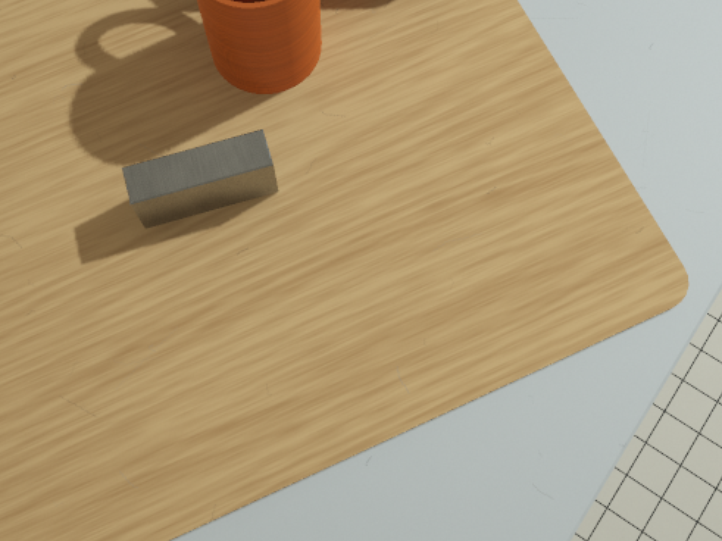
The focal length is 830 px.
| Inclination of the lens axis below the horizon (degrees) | 71 |
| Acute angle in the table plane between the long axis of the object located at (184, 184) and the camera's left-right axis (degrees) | 17 |
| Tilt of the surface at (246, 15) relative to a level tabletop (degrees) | 89 |
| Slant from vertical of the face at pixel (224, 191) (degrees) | 0 |
